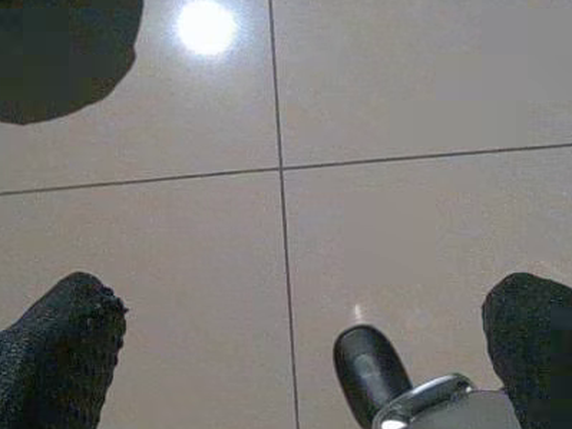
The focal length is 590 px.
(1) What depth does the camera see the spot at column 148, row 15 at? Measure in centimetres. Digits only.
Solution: 69.6
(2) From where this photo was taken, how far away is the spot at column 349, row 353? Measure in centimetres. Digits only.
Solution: 63.5
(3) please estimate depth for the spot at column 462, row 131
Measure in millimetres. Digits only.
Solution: 666
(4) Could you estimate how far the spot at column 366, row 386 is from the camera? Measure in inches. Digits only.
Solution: 24.0
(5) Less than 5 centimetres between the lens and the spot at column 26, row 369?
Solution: No.
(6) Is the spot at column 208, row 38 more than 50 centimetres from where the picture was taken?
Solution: Yes.
